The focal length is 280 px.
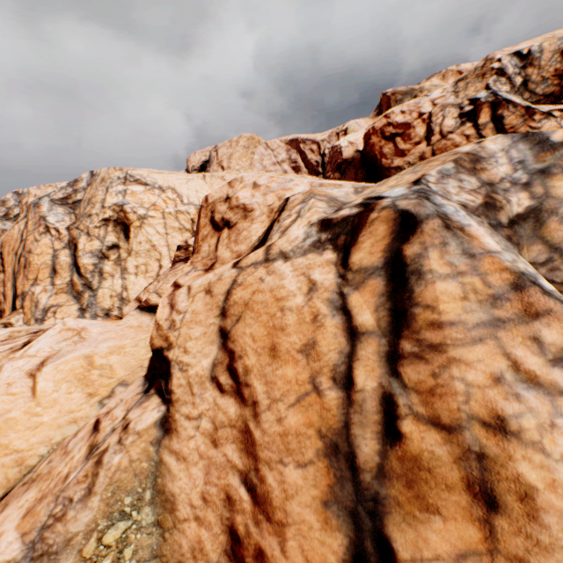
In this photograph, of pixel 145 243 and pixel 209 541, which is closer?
pixel 209 541

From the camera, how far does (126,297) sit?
765 inches

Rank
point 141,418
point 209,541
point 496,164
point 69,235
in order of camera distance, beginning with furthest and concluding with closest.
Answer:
point 69,235 > point 141,418 > point 496,164 > point 209,541

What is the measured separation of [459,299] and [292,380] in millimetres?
2760

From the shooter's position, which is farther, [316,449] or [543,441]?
[316,449]

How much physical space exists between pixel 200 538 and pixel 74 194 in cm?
2666

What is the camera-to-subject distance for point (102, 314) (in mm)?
19031

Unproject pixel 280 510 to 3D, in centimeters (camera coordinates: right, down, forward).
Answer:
(-2, 356, 437)

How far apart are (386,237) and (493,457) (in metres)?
3.05

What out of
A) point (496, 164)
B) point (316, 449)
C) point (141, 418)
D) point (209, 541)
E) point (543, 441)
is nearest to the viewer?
point (543, 441)

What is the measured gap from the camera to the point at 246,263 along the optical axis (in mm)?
6238

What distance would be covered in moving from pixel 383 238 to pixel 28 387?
33.7 ft

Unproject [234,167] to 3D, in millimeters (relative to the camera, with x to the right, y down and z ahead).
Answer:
(-12550, -30377, 75062)

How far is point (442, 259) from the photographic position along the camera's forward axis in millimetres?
3857

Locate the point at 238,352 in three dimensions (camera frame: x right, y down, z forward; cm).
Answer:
(-84, 140, 555)

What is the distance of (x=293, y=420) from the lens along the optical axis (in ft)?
14.9

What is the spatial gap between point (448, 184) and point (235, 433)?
19.7 ft

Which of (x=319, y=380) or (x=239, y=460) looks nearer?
(x=319, y=380)

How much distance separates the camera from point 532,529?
2.82m

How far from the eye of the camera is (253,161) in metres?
74.9

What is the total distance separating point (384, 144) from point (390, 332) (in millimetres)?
47667

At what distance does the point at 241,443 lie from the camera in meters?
5.08

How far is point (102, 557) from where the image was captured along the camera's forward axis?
5.10m
